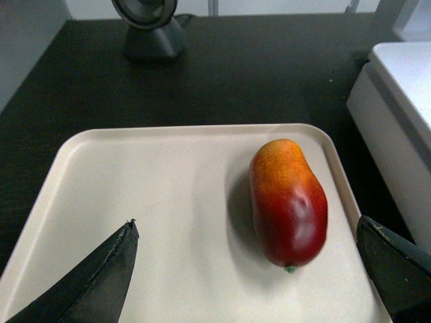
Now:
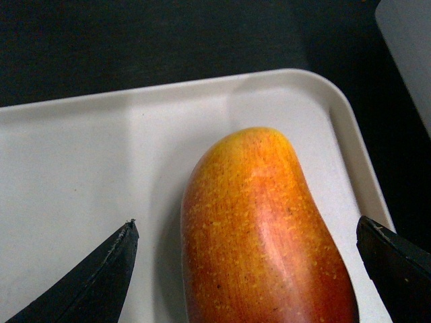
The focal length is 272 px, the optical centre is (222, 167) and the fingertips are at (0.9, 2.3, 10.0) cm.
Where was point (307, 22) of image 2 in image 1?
[311, 106]
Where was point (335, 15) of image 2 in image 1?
[326, 104]
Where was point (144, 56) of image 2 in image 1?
[224, 113]
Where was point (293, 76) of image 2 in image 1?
[303, 127]
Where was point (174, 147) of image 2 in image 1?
[238, 155]
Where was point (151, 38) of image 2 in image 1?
[228, 107]
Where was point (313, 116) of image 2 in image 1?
[313, 148]
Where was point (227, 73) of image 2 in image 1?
[268, 122]
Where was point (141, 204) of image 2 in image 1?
[221, 178]
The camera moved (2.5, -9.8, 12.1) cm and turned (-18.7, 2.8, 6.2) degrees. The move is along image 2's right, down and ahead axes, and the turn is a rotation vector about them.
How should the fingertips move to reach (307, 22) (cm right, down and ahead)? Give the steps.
Match in image 1: (311, 106)
Lens distortion: small
With the camera's turn undone = (311, 106) rotated by (18.7, -2.8, -6.2) degrees = (295, -7)
Shift in y = -7 - 22 = -29 px
Pixels from centre = -7 - 167 = -174 px
Depth = (focal length * move down - pixels from centre * move ahead) / shift = (272 * (-9.8) - (-174) * 12.1) / (-29) = (-2665.6 - (-2105.4)) / (-29) = -560.2 / (-29) = 19.3 cm
Right of the camera = (x - centre x) * depth / focal length = (307 - 222) * 19.3 / 272 = 6.0 cm
Down from the camera = (y - centre y) * depth / focal length = (22 - 167) * 19.3 / 272 = -10.3 cm
Offset = (right, down, depth) - fingertips = (6.0, -10.3, 19.3) - (0.9, 2.3, 10.0) = (5.1, -12.6, 9.3) cm
Between the fingers? no
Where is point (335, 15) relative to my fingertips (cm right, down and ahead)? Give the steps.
Match in image 1: (326, 104)
Lens distortion: small
With the camera's turn undone = (326, 104) rotated by (18.7, -2.8, -6.2) degrees = (312, -11)
Shift in y = -11 - 15 = -26 px
Pixels from centre = -11 - 167 = -178 px
Depth = (focal length * move down - pixels from centre * move ahead) / shift = (272 * (-9.8) - (-178) * 12.1) / (-26) = (-2665.6 - (-2153.8)) / (-26) = -511.8 / (-26) = 19.7 cm
Right of the camera = (x - centre x) * depth / focal length = (335 - 222) * 19.7 / 272 = 8.2 cm
Down from the camera = (y - centre y) * depth / focal length = (15 - 167) * 19.7 / 272 = -11.0 cm
Offset = (right, down, depth) - fingertips = (8.2, -11.0, 19.7) - (0.9, 2.3, 10.0) = (7.3, -13.3, 9.7) cm
Between the fingers? no
